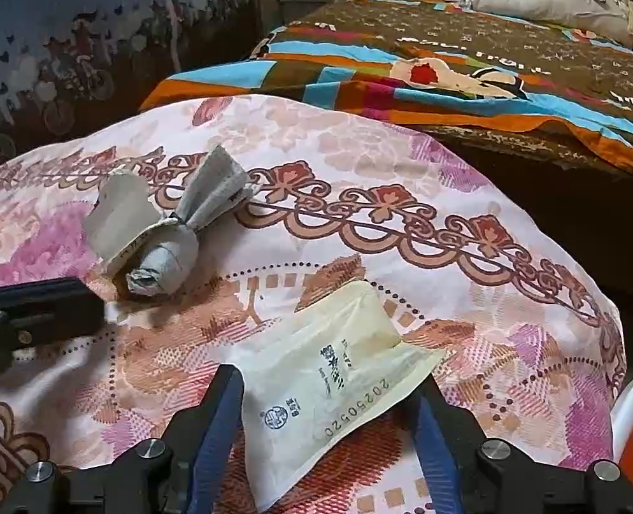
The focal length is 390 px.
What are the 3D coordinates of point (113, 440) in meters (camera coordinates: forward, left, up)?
(0.107, 0.067, -0.060)

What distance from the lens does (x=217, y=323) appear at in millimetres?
140

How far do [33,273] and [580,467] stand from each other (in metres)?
0.258

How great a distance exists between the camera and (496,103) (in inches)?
19.20

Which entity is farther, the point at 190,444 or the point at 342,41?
the point at 342,41

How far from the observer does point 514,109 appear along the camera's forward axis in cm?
48.5

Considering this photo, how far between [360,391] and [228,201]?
0.096 meters

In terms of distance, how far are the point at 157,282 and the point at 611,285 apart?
0.682m

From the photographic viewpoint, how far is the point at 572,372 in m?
0.113

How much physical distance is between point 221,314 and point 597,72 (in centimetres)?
117.4

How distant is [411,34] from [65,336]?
3.545ft

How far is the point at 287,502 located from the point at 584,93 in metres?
0.928

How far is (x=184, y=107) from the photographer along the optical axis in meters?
0.242

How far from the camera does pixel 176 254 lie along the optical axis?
0.146m

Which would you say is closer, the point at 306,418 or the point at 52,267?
the point at 306,418

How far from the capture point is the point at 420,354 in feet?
0.360

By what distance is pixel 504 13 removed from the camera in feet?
4.218

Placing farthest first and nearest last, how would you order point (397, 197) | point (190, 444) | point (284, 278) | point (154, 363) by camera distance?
1. point (397, 197)
2. point (284, 278)
3. point (154, 363)
4. point (190, 444)

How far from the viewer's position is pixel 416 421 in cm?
9.7

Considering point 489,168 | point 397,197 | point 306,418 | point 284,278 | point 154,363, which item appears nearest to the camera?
point 306,418

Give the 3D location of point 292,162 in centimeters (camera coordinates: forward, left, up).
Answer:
(19.1, 1.2, 4.7)

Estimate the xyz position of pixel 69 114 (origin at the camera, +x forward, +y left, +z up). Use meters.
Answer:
(0.777, 0.602, 0.354)
